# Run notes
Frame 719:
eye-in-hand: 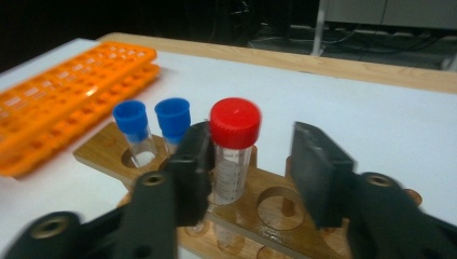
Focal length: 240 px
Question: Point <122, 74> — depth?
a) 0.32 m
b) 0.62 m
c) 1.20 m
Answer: a

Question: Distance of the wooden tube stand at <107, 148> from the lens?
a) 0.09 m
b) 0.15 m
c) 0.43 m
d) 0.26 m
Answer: b

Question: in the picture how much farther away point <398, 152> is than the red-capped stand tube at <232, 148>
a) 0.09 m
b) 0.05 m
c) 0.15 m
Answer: c

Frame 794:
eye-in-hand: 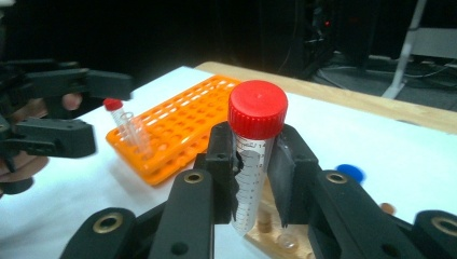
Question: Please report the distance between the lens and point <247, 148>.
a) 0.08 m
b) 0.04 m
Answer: a

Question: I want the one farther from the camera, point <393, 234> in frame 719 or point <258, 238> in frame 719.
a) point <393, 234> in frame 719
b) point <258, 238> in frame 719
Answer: b

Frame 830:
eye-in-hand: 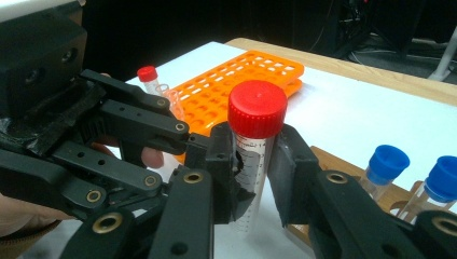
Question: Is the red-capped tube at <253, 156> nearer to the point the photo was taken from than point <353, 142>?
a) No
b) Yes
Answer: b

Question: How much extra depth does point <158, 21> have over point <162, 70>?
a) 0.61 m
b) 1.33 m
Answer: a

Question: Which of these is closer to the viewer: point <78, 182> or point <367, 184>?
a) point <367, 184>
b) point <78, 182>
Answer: b

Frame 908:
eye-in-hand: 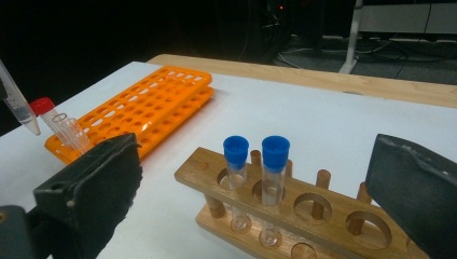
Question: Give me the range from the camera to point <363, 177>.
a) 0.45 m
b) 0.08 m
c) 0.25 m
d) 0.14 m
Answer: c

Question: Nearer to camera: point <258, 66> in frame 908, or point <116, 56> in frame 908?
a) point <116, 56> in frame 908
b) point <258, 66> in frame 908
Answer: b

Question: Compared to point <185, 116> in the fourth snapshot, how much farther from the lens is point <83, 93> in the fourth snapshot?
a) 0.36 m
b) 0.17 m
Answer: b

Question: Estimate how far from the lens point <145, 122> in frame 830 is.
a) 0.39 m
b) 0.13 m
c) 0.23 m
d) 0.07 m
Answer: b

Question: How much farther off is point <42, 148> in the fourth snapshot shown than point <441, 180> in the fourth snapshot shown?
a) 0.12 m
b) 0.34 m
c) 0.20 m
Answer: b

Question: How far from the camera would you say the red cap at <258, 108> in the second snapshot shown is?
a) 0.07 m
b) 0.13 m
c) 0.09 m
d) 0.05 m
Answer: a

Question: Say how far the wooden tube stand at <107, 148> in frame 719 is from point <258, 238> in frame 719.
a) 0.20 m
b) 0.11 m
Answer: b

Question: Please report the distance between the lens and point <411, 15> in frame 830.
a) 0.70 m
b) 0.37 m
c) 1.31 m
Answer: c

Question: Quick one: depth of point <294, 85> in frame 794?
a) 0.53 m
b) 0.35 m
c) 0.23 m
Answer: a

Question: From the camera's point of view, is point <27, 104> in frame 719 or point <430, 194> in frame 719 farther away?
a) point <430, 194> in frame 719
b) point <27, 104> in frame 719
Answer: b

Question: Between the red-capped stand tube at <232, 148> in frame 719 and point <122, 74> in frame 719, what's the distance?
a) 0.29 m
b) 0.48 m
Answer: a

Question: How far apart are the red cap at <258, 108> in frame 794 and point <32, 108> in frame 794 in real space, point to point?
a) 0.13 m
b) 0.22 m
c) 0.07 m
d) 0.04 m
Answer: b

